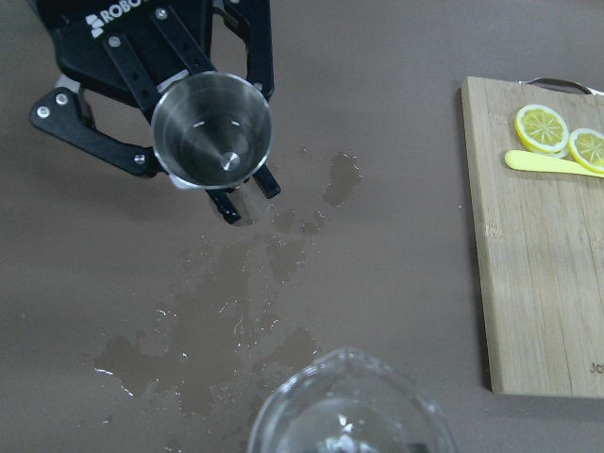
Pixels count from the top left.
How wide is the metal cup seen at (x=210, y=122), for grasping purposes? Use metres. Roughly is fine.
0.05 metres
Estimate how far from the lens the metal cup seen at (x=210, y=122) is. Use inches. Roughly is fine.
8 inches
